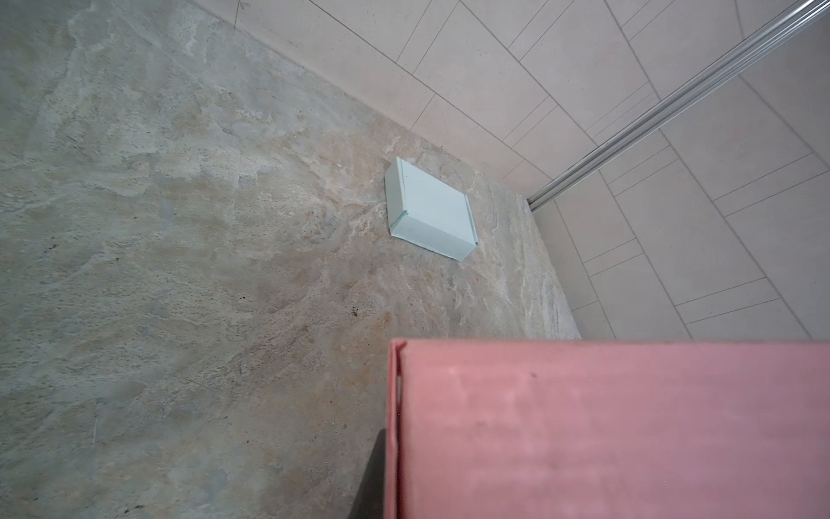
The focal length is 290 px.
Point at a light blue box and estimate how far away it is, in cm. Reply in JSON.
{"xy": [430, 215], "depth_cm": 43.1}
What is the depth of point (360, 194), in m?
0.42
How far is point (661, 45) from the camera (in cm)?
55.5
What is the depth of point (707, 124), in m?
0.61
